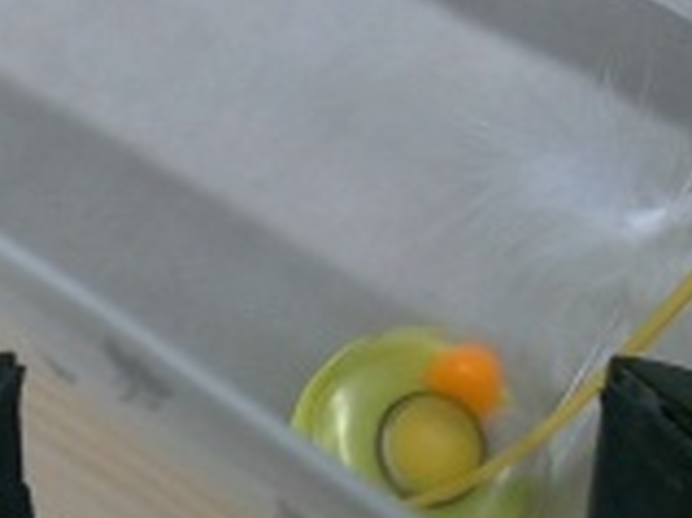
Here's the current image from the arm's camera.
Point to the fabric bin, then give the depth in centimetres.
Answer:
<219, 102>, 40.6 centimeters
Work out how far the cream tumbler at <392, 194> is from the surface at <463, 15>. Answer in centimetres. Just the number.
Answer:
can't see any cream tumbler
